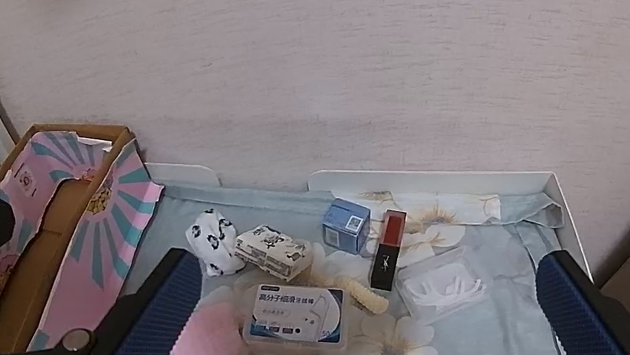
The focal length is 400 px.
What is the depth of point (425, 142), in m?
0.408
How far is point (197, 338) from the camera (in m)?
0.280
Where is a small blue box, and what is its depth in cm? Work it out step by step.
Location: (346, 224)
Edge pixels: (339, 250), (352, 202)
Size in the image = √((352 − 339)² + (250 − 202)²) = 50 px
Actual size ≈ 4.7 cm
Depth = focal length × actual size / size in the image = 400 × 4.7 / 50 = 37.6 cm
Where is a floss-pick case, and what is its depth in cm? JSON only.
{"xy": [296, 314], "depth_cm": 30.2}
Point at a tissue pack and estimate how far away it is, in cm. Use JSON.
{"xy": [274, 250], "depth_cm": 35.0}
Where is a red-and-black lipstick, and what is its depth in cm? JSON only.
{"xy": [388, 250], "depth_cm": 35.2}
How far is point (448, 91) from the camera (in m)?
0.368
